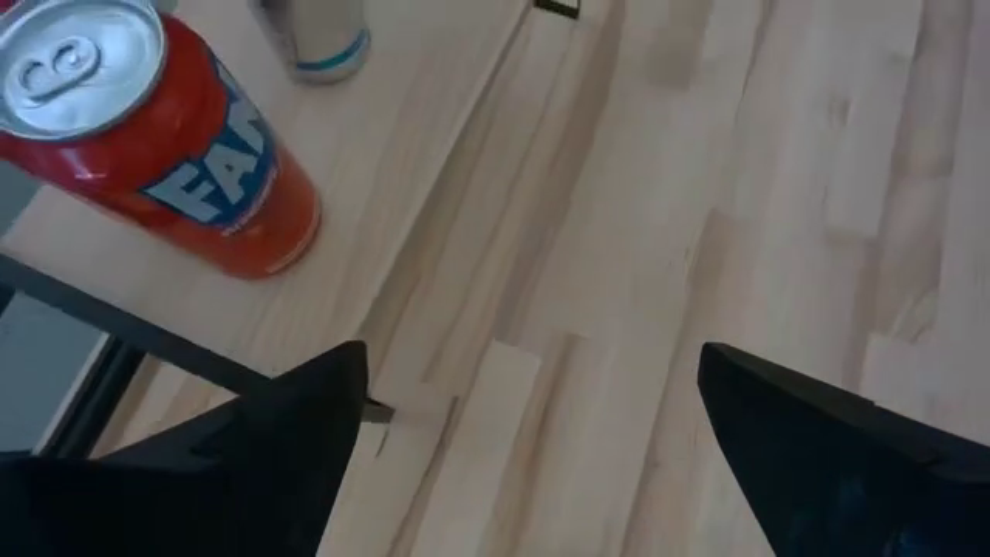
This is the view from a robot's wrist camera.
To touch the red can, the robot must shift its gripper 11 centimetres left, 4 centimetres up and 5 centimetres forward.
